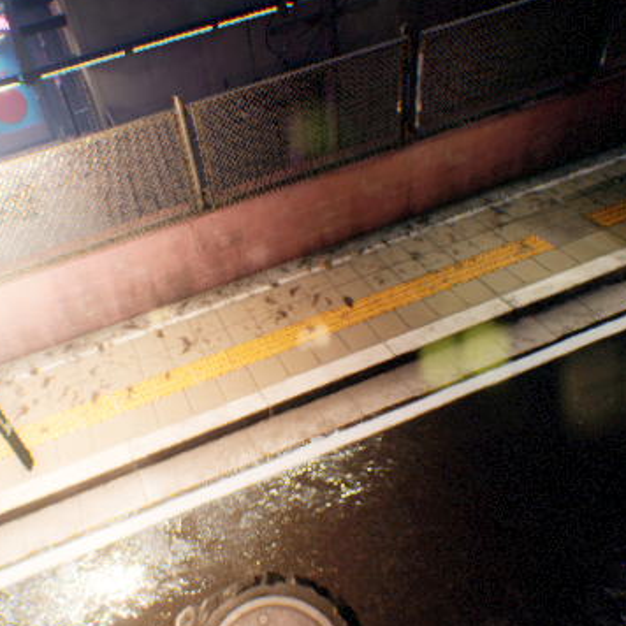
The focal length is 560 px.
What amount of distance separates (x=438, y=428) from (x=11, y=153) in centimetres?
2689

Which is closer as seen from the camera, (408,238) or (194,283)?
(194,283)

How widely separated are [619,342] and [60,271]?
573 cm

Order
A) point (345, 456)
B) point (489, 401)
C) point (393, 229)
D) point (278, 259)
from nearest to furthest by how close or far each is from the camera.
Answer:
point (345, 456) → point (489, 401) → point (278, 259) → point (393, 229)

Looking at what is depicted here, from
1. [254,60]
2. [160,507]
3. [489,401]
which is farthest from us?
[254,60]

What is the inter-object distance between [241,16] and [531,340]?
38.5ft

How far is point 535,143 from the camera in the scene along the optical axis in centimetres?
778

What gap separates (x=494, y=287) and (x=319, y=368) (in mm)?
2190

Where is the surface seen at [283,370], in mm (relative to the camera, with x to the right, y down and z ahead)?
(-325, 592, 5762)

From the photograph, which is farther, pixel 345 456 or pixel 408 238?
pixel 408 238

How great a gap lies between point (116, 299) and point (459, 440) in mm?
3898

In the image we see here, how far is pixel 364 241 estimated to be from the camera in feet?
23.9

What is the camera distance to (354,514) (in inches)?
188

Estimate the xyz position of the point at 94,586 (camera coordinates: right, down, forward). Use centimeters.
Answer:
(-181, 226, 436)

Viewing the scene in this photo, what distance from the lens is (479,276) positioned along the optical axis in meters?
6.65

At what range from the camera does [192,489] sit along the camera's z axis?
16.4 ft

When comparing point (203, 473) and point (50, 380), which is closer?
point (203, 473)

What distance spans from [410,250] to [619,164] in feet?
10.6

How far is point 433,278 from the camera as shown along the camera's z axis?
6662 mm

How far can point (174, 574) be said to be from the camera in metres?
4.43

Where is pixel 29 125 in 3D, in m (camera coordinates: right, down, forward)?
(-13.49, -8.88, 25.12)

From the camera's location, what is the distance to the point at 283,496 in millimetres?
4923

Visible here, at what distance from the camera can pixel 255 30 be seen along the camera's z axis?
16198 millimetres
